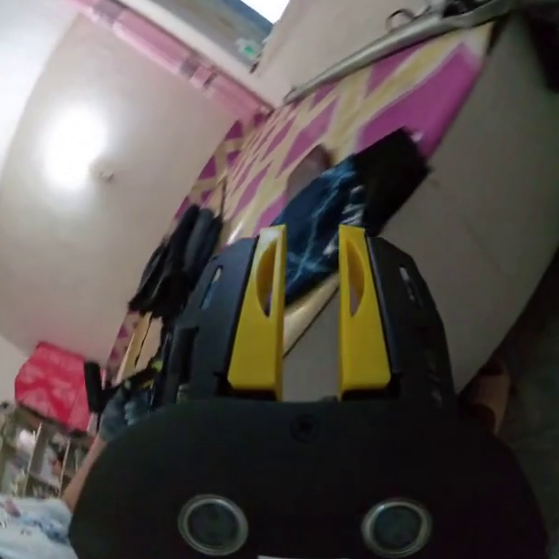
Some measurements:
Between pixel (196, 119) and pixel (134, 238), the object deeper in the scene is pixel (134, 238).
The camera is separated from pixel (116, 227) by 2.10 m.
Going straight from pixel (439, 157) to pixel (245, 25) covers 1.51 m.
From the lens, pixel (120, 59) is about 1.42 m away.
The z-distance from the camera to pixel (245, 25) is 0.96 m.
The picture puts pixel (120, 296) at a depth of 2.42 m.
